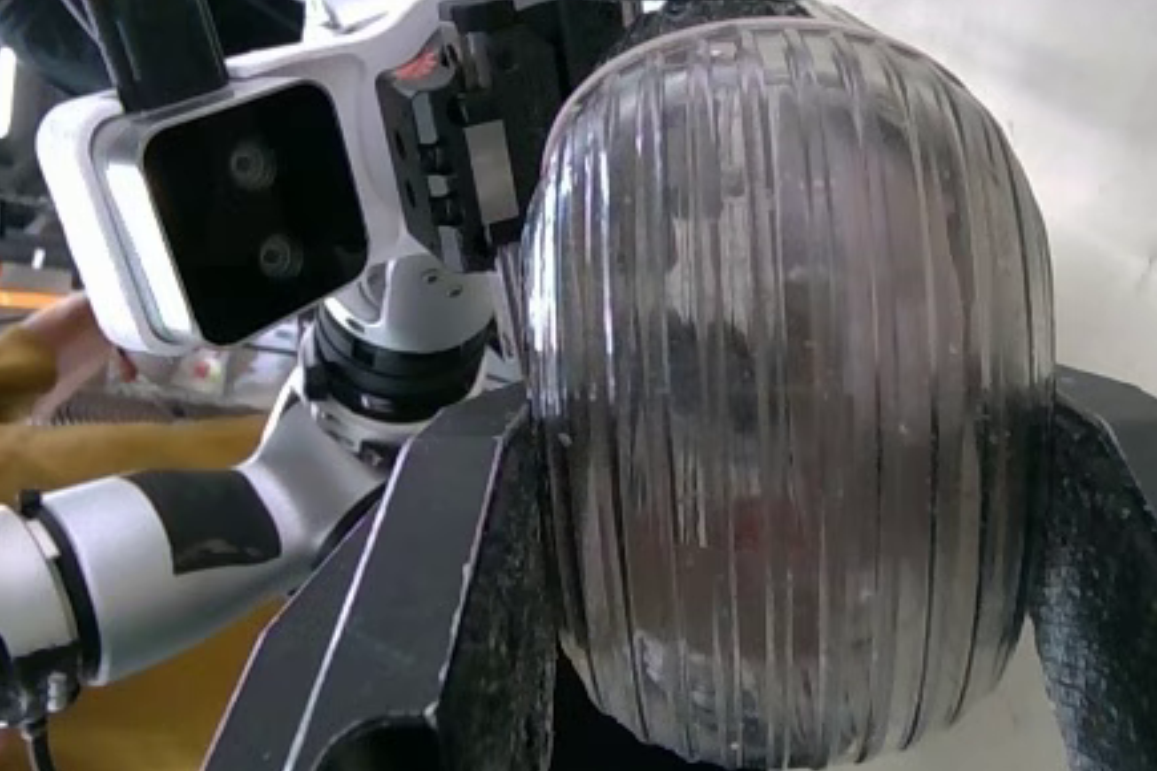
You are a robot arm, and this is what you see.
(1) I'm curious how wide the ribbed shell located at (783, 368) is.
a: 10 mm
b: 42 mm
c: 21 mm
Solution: b
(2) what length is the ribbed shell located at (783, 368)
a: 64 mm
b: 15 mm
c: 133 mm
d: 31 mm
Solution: a
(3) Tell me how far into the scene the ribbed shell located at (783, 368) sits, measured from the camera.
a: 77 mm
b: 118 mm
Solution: a
